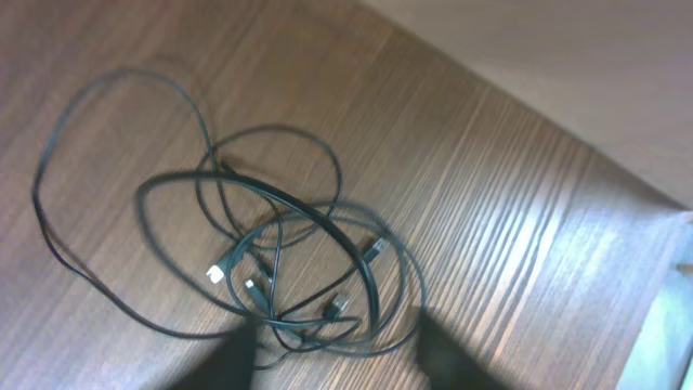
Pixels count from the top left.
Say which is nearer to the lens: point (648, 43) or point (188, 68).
point (648, 43)

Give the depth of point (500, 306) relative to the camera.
372 millimeters

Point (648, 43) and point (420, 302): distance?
284 millimeters

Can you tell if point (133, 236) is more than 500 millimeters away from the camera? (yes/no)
no

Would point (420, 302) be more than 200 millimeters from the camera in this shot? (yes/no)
yes

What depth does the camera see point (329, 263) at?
353 millimeters

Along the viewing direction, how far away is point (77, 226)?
326 millimeters

